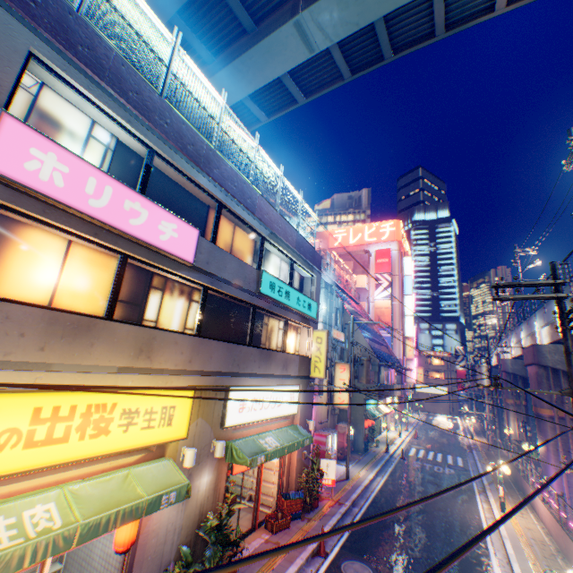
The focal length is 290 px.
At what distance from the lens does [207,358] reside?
8.78 metres

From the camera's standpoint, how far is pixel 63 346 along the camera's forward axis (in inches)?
216

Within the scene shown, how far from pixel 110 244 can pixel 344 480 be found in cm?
1796

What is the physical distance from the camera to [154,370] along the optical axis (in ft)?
23.6

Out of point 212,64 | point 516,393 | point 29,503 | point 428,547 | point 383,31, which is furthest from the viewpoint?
point 516,393

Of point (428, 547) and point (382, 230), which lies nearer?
point (428, 547)

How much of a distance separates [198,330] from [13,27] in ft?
23.9

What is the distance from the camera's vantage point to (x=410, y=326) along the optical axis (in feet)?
151

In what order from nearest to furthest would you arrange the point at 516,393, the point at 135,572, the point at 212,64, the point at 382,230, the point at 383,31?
the point at 135,572 → the point at 383,31 → the point at 212,64 → the point at 516,393 → the point at 382,230

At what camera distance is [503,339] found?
111 ft

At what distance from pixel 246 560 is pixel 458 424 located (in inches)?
2231

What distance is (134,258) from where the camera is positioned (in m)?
6.99

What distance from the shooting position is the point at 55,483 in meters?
5.51

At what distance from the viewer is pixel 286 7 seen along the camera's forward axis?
15156 mm

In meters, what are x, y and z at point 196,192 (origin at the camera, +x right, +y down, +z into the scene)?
(-2.96, -3.10, 9.41)

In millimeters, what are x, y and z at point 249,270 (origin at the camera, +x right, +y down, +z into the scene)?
(-1416, -597, 10922)

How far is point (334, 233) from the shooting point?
5559 cm

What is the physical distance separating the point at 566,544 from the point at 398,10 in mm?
25176

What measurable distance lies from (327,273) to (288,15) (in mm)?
22510

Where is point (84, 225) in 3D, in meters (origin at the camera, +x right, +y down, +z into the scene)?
(-4.18, -1.27, 5.94)

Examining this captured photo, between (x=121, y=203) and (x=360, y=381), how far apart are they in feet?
54.1

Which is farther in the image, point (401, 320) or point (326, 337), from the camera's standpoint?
point (401, 320)

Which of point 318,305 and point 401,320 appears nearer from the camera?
point 318,305
